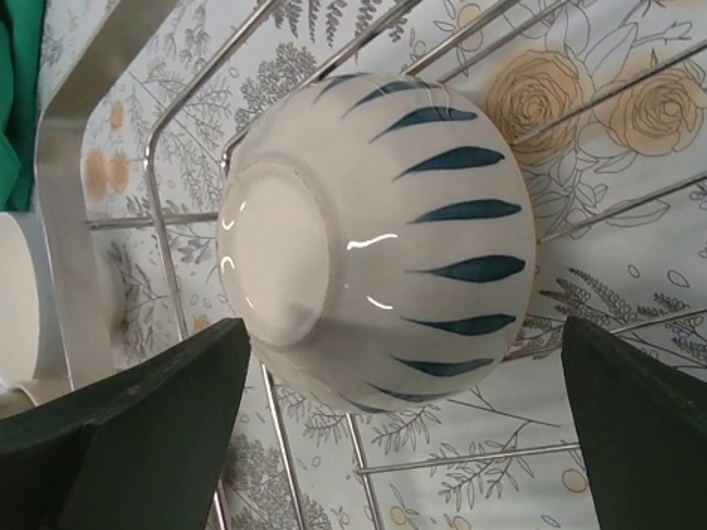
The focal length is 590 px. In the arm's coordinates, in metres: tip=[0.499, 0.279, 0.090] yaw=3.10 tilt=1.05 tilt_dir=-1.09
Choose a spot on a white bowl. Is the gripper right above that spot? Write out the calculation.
White bowl: pixel (376, 227)
Going straight down, the gripper lands at: (405, 332)
Gap right in the image ≈ -0.004 m
Gap up in the image ≈ 0.026 m
Image right, in the arm's axes = (cos(yaw), sin(yaw)) = (cos(3.10), sin(3.10)) = (-0.999, 0.042)
Image up, in the arm's axes = (-sin(yaw), cos(yaw)) = (-0.042, -0.999)
Move = gap right × image right + gap up × image up = -0.004 × (-0.999, 0.042) + 0.026 × (-0.042, -0.999) = (0.003, -0.026) m
Target = tip + move = (0.499, 0.279) + (0.003, -0.026) = (0.502, 0.253) m
Length of the move = √(0.003² + (-0.026)²) = 0.026 m
Lined up (within 0.02 m)? 0.026 ≥ 0.02, so no
